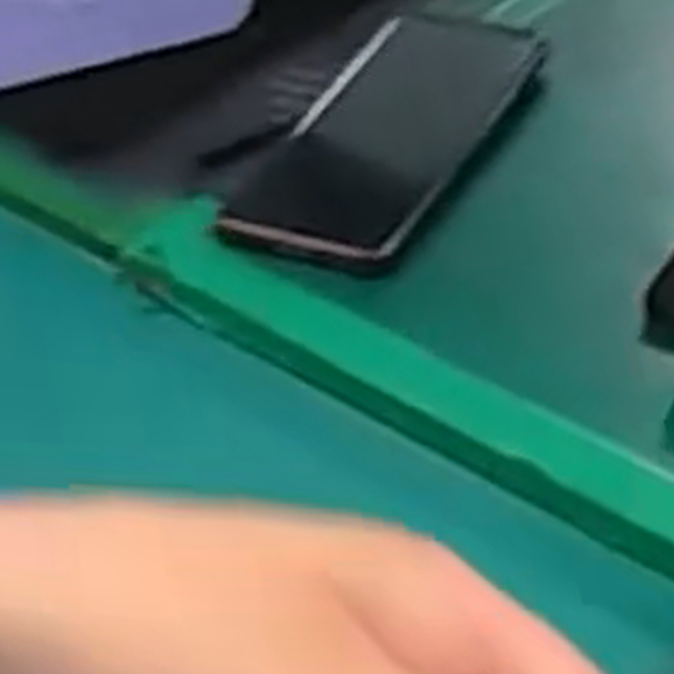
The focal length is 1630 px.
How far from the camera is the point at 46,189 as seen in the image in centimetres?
64.4

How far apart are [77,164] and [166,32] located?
0.072 m

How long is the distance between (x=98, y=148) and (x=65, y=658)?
41.8 cm

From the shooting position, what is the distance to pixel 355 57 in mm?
670

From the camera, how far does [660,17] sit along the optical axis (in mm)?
727

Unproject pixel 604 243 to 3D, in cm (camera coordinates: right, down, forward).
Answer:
(10.6, -3.7, 63.9)

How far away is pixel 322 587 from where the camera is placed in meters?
0.273

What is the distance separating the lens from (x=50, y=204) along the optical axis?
63.8 cm

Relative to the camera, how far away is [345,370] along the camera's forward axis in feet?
1.854

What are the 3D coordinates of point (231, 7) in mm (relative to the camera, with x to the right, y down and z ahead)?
(-44, -138, 690)

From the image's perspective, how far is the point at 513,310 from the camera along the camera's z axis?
680mm

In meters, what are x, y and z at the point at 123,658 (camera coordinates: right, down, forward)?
(-0.035, 0.053, 0.269)

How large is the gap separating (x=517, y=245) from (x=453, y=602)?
1.283 ft

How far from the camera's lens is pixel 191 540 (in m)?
0.284

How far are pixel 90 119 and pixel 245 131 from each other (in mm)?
67

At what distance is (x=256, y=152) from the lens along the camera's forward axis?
65.2 centimetres
